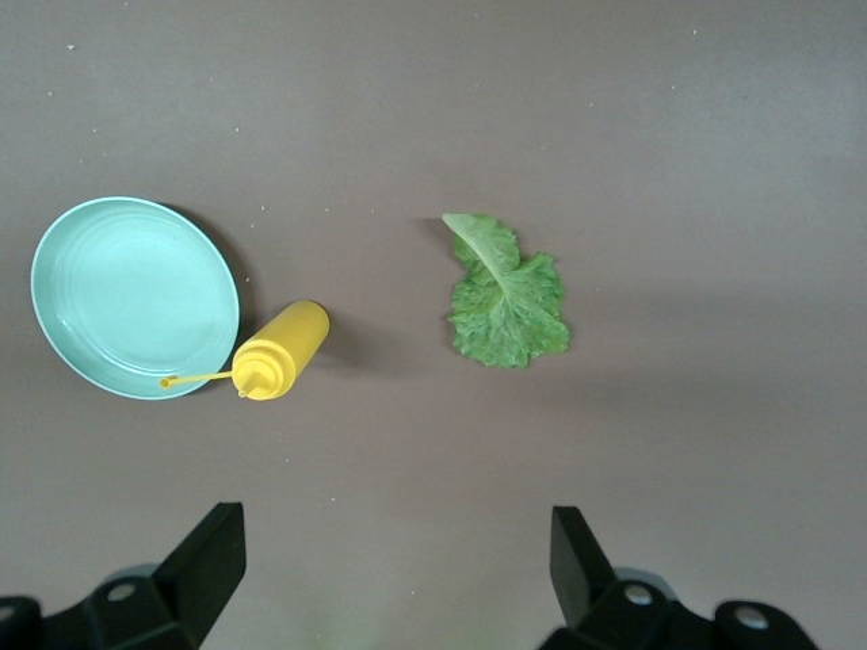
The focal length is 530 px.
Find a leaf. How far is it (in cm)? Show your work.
Location: (507, 301)
Endpoints: (503, 224), (511, 366)
Apparent size = √((511 − 503)² + (366 − 224)²) = 142 px
Actual size ≈ 14.0 cm
Depth = focal length × actual size / apparent size = 530 × 14.0 / 142 = 52.3 cm
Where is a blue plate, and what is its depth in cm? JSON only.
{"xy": [133, 291], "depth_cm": 51.5}
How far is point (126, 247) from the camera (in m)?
0.502
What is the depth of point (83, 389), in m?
0.549
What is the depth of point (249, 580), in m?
0.612
